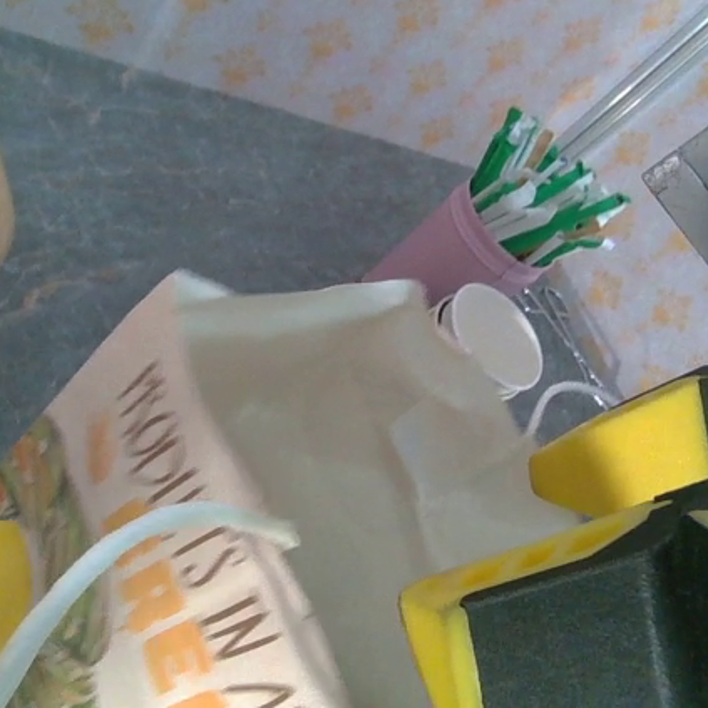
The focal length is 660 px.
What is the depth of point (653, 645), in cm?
9.4
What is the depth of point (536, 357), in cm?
49.3
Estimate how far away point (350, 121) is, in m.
0.784
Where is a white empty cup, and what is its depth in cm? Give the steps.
Location: (492, 337)
Edge pixels: (457, 292), (536, 383)
Apparent size = sqrt((536 - 457)^2 + (383 - 292)^2) = 121 px
Actual size ≈ 8.7 cm
Distance from the camera = focal length * actual size / apparent size = 660 * 8.7 / 121 = 47.5 cm
